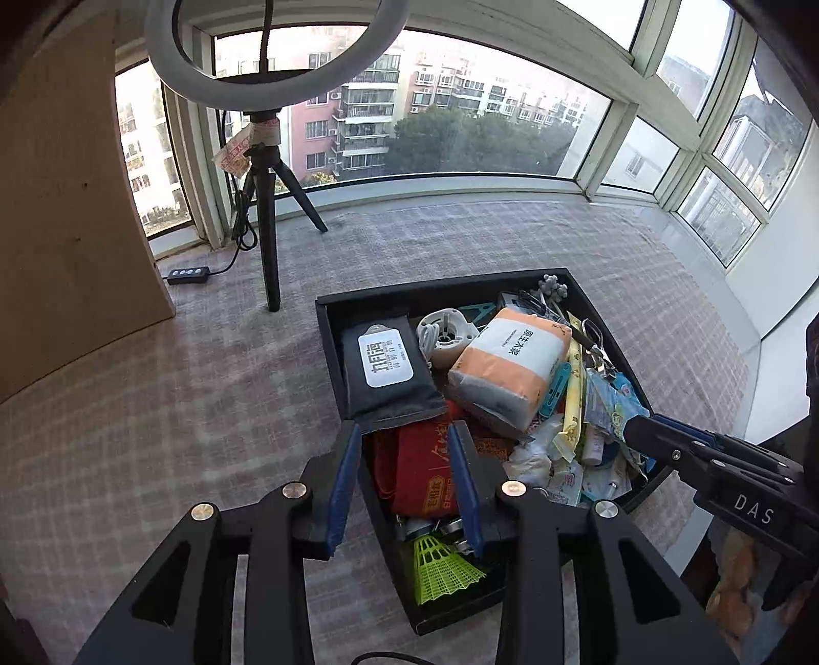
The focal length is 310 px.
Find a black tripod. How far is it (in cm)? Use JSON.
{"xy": [266, 205], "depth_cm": 28.3}
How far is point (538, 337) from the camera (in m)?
0.270
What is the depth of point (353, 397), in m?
0.243
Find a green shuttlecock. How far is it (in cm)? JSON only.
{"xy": [440, 563], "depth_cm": 19.7}
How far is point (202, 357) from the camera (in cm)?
29.8
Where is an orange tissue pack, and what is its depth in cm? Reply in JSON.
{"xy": [512, 369], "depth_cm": 24.8}
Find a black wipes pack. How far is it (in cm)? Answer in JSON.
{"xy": [387, 374], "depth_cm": 25.8}
